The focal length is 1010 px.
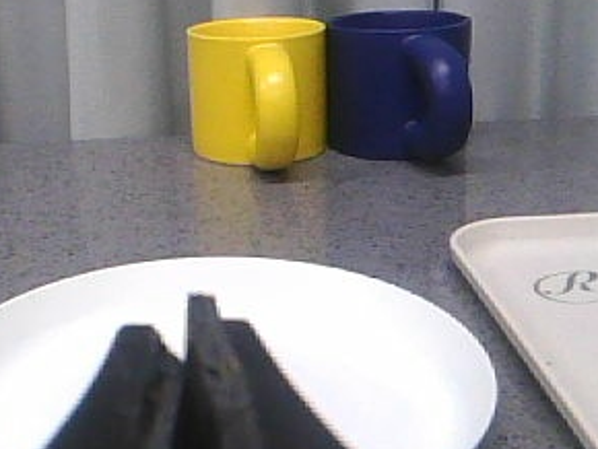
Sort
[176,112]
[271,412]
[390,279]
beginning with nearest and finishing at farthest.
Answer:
[271,412]
[390,279]
[176,112]

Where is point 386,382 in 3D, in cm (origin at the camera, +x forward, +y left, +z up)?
(35.9, -2.9, -5.4)

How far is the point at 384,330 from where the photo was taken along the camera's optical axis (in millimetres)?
381

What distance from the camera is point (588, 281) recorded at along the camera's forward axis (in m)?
0.440

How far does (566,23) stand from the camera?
719 millimetres

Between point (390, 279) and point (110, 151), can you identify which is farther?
point (110, 151)

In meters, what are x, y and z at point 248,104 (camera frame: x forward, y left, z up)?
(0.605, 0.030, 0.072)

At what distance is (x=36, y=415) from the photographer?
1.124 feet

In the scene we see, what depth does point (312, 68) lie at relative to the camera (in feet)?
2.038

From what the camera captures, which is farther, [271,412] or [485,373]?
[485,373]

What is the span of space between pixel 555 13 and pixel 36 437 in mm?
514

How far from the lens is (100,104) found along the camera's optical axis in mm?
695

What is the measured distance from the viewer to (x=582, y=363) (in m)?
0.374

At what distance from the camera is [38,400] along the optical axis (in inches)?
13.83

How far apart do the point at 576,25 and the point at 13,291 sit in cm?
45.0

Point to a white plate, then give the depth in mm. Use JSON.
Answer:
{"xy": [322, 369], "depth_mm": 371}

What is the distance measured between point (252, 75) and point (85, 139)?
174 mm

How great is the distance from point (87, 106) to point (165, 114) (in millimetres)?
56
